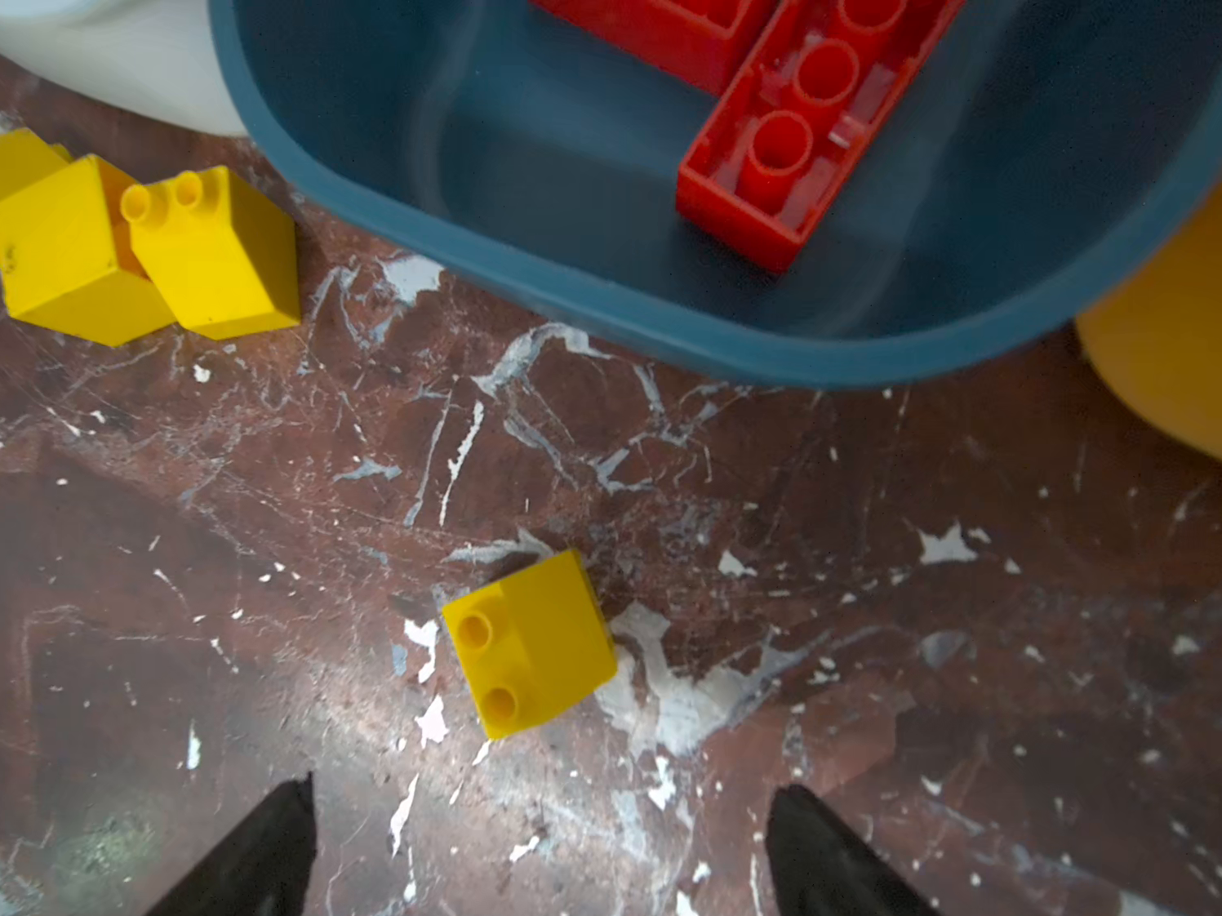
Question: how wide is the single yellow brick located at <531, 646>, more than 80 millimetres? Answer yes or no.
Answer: No.

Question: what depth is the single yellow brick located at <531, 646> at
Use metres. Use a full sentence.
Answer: The depth of the single yellow brick located at <531, 646> is 0.127 metres.

